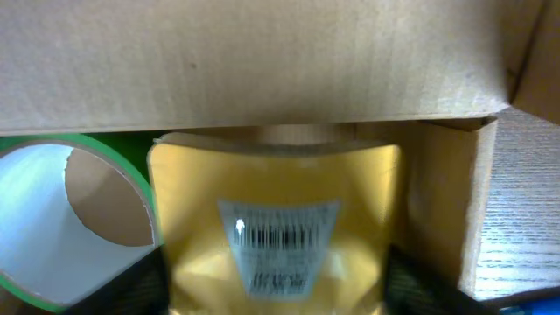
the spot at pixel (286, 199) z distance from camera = 0.069 m
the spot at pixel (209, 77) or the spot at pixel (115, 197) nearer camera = the spot at pixel (209, 77)
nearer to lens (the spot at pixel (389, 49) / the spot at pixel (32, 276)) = the spot at pixel (389, 49)
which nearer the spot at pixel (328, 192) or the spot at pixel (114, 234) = the spot at pixel (328, 192)
